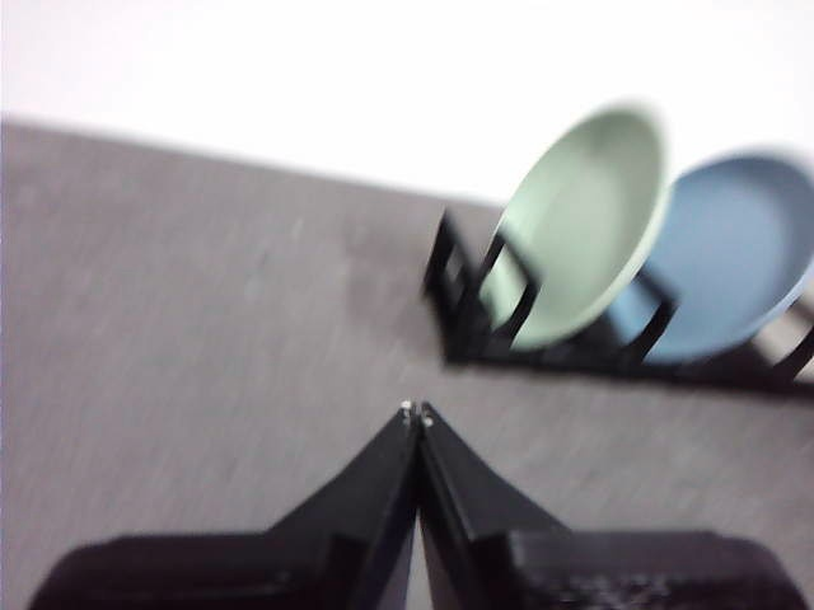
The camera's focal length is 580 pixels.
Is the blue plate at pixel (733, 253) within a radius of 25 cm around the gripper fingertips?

no

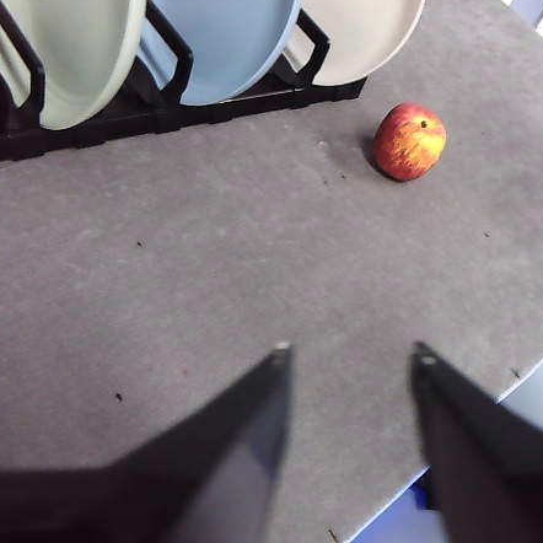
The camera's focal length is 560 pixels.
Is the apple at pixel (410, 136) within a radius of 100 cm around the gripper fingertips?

yes

